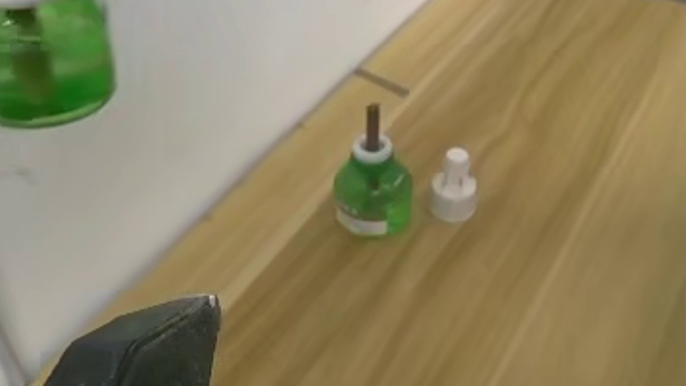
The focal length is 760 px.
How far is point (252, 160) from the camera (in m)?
0.475
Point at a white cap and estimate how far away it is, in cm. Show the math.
Pixel: (452, 183)
Endpoints: (454, 148), (454, 223)
Size in the image = 223 - 148 = 75 px
Physical size ≈ 4.4 cm
Distance from the camera = focal length · physical size / size in the image = 760 · 4.4 / 75 = 44.6 cm
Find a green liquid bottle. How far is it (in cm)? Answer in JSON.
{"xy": [22, 58], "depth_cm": 18.2}
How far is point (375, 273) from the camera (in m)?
0.408
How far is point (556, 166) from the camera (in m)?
0.471
